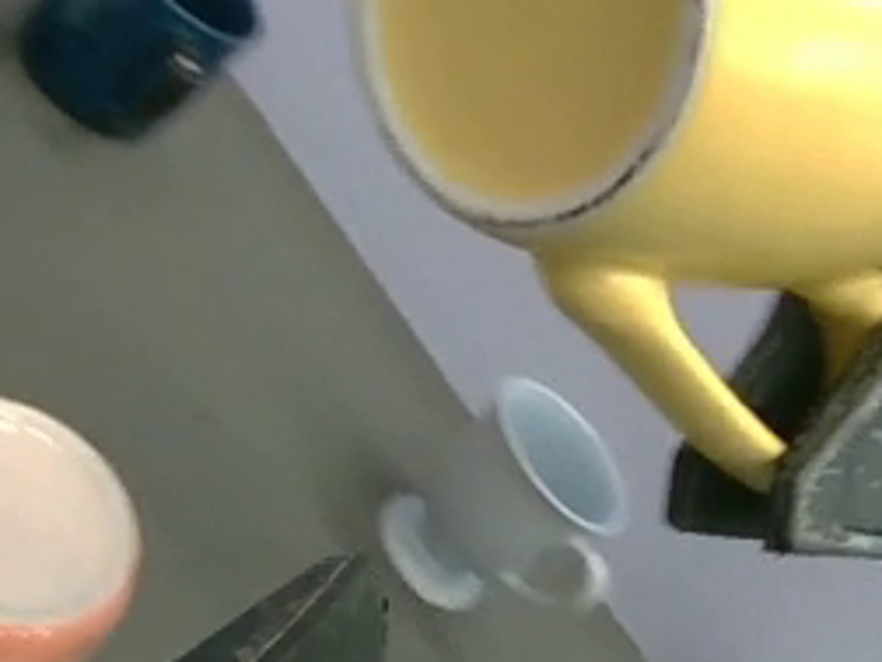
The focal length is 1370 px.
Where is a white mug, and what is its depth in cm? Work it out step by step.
Pixel: (516, 513)
Opposite edges: (438, 608), (601, 440)
Size in the image = √((601 − 438)² + (608 − 440)²) = 234 px
Physical size ≈ 11.7 cm
Depth = focal length × physical size ÷ size in the image = 1370 × 11.7 ÷ 234 = 68.5 cm
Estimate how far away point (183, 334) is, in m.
0.644
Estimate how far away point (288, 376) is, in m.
0.690
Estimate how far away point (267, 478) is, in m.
0.630
